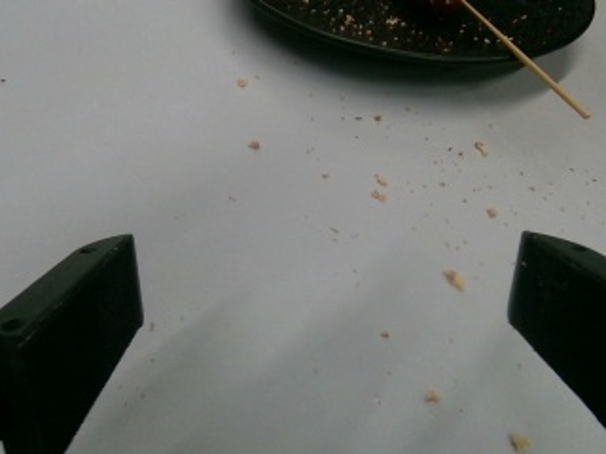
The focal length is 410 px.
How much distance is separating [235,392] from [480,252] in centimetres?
9.6

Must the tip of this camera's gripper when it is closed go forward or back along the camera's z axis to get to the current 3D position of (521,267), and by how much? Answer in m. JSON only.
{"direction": "back", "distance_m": 0.020}

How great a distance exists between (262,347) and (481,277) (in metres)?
0.078

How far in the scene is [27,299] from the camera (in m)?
0.062

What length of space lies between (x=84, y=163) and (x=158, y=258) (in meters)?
0.054

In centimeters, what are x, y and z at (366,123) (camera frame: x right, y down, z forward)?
(2.8, -4.6, 18.4)

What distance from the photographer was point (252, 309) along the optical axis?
0.416 feet

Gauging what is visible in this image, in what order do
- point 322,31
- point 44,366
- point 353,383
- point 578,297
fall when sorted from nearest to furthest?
point 44,366
point 578,297
point 353,383
point 322,31

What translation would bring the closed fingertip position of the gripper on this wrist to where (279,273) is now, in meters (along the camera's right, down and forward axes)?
(-0.012, 0.008, 0.021)

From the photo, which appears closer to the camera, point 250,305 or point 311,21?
point 250,305

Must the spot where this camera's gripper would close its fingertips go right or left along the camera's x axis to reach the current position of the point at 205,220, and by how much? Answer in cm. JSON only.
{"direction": "left", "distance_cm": 3.9}

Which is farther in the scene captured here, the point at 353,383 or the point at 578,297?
the point at 353,383

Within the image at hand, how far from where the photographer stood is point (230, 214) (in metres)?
0.147

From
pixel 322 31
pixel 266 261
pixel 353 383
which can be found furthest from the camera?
pixel 322 31

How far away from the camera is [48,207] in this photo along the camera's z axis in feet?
0.461

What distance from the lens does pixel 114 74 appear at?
0.616 ft

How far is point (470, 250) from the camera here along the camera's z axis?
14.8 cm

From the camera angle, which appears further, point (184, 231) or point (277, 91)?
point (277, 91)

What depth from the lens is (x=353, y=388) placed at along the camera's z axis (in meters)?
0.116

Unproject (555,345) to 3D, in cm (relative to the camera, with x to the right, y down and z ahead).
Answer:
(5.0, 2.4, 8.4)

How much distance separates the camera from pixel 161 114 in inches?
6.88

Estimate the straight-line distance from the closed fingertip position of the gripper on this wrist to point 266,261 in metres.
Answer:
0.029

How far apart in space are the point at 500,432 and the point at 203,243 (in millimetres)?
104

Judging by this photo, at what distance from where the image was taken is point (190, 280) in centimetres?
13.0

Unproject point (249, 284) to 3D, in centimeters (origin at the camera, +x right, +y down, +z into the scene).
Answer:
(-1.8, 1.9, 13.2)

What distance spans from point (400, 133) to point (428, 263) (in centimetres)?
6.7

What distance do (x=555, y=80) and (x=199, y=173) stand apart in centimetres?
19.1
